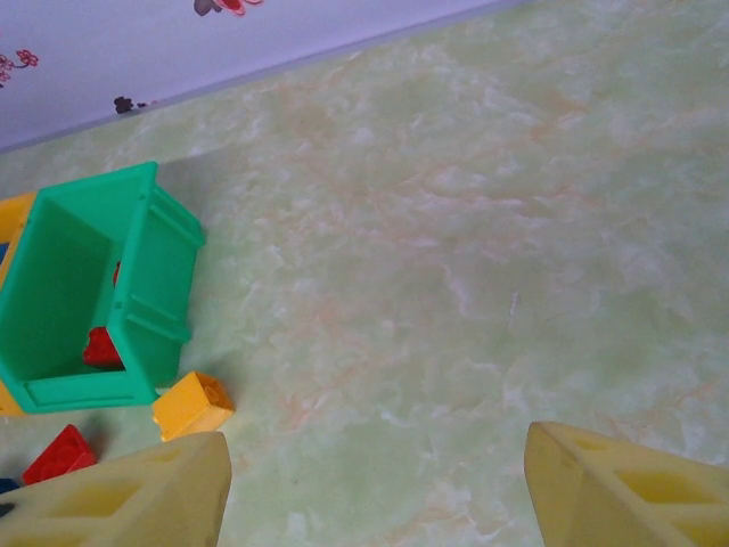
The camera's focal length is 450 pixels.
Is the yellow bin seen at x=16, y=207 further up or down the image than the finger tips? Up.
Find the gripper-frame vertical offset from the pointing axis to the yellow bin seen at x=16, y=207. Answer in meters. 0.035 meters down.
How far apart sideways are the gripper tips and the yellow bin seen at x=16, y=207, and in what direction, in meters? 0.308 meters to the left.
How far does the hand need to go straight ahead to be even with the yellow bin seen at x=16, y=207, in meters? 0.301 meters.
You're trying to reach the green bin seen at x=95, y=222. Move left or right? Left.
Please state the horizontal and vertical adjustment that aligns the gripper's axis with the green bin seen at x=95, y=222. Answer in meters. 0.253 meters to the left, 0.054 meters down.
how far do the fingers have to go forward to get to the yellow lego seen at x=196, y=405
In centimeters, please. 16.6 centimeters.
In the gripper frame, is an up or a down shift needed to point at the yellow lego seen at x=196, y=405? Down.
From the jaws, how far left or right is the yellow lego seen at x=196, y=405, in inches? 4.7 inches to the left.
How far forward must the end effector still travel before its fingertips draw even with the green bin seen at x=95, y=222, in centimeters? 31.8 centimeters.
